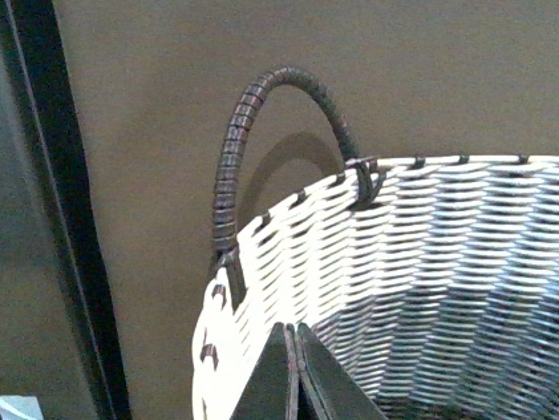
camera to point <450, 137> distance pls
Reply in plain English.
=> Close to 400 mm.
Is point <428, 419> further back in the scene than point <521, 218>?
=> Yes.
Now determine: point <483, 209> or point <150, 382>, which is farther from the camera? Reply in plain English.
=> My answer is point <150, 382>.
